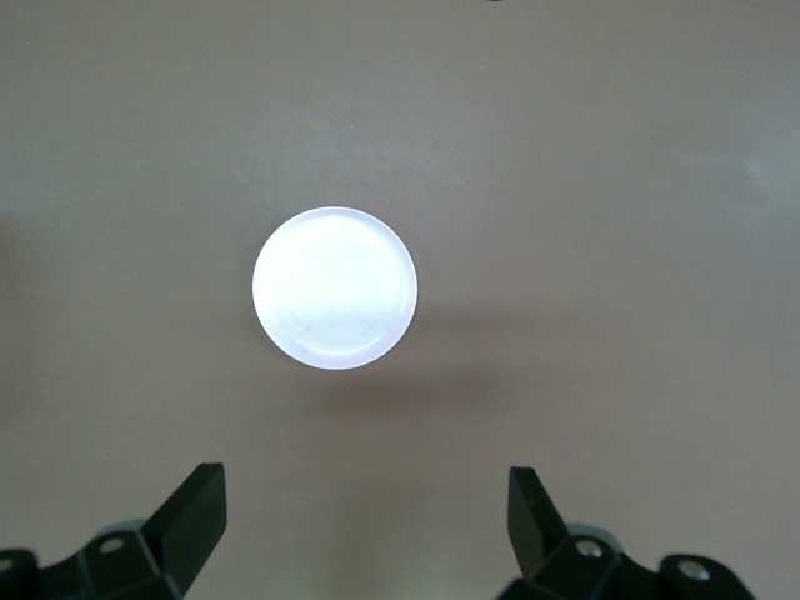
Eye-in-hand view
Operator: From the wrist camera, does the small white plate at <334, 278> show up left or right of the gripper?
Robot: Pretty sure it's left.
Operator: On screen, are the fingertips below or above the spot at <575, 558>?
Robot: The fingertips appear above the spot at <575, 558> in the image.
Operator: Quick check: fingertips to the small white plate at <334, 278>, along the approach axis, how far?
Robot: About 15.9in.
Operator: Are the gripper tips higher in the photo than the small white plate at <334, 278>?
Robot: No.
